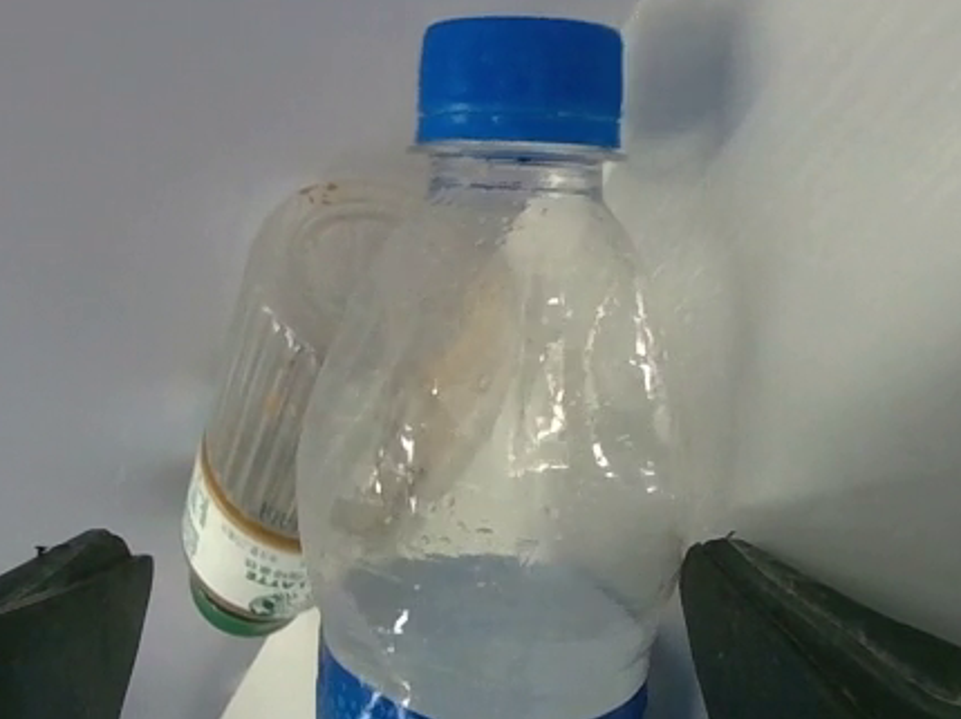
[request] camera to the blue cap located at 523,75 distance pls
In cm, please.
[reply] Around 12cm
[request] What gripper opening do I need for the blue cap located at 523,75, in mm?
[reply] Around 16mm
